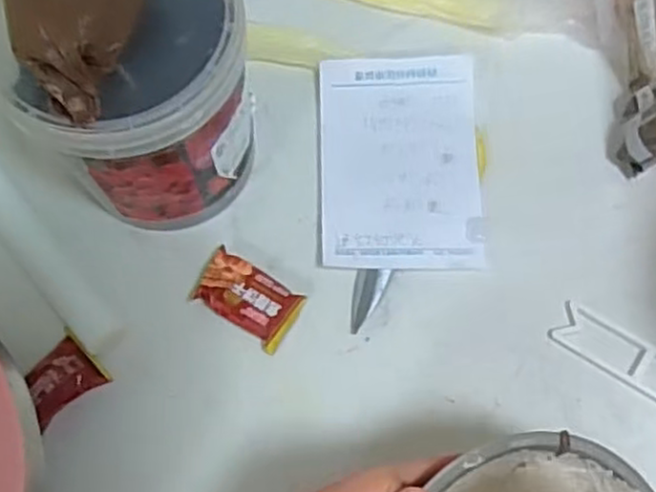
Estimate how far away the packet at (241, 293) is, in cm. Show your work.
Edge pixels: (201, 272), (291, 328)
Real size ~ 8.3 cm
Size in the image = sqrt((291 - 201)**2 + (328 - 272)**2) = 106 px
Focal length ~ 730 px
Distance from the camera = focal length * real size / size in the image = 730 * 8.3 / 106 = 57.2 cm
